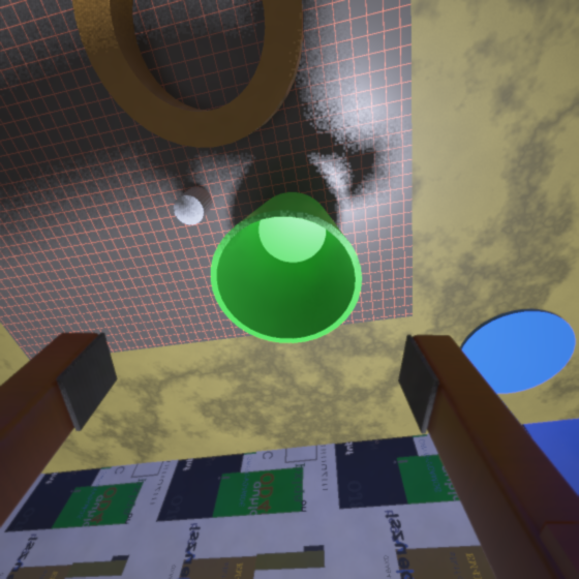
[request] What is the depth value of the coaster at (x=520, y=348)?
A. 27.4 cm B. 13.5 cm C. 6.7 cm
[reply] A. 27.4 cm
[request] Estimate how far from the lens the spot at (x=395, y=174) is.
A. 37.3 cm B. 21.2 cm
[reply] B. 21.2 cm
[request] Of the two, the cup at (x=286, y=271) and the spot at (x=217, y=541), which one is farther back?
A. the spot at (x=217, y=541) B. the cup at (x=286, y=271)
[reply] A. the spot at (x=217, y=541)
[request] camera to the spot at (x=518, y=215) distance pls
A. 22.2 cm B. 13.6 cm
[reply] A. 22.2 cm
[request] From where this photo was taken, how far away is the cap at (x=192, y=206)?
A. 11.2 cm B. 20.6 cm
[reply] B. 20.6 cm
